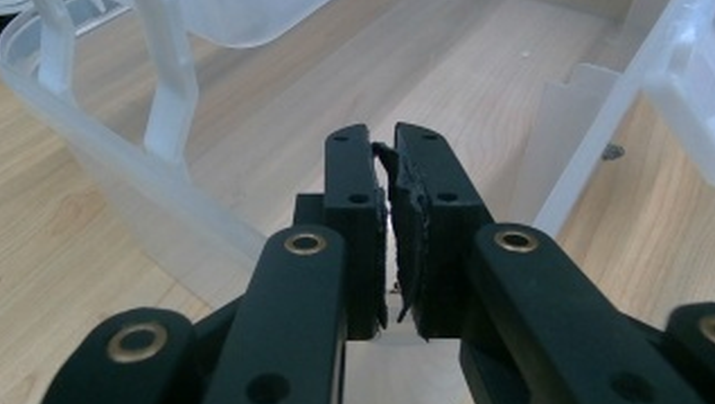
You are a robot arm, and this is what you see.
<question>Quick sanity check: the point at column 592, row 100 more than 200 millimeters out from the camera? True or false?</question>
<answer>False.</answer>
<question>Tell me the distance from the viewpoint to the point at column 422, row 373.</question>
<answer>119 millimeters.</answer>
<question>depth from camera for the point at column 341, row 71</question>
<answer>311 millimeters.</answer>
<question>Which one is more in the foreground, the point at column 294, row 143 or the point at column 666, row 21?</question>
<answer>The point at column 666, row 21.</answer>
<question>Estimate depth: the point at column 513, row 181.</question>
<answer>244 millimeters.</answer>
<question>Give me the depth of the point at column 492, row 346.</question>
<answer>77 millimeters.</answer>
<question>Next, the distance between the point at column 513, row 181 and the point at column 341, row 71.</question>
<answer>132 millimeters.</answer>
